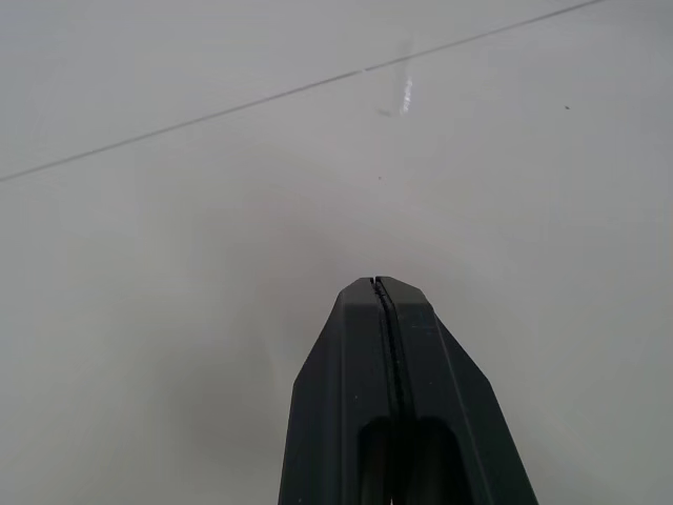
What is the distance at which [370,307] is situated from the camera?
75 mm

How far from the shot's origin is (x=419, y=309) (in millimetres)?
74

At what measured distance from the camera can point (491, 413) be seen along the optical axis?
0.197ft

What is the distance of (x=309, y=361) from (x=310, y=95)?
192 millimetres

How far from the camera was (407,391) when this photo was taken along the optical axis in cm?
6.0

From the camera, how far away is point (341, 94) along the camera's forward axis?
0.753 feet

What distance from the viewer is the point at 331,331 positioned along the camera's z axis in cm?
7.4

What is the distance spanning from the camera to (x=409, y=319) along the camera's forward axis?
7.2 cm

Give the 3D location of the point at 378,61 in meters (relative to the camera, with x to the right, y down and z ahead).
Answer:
(0.025, -0.116, 0.247)

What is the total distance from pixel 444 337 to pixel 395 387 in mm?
14

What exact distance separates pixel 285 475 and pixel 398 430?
0.017 metres

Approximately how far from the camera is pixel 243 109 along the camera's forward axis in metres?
0.225

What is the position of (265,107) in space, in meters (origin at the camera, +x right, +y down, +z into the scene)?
(-0.039, -0.080, 0.225)

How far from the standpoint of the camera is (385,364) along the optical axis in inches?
2.53

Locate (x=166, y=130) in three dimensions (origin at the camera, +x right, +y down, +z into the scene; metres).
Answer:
(-0.089, -0.065, 0.216)
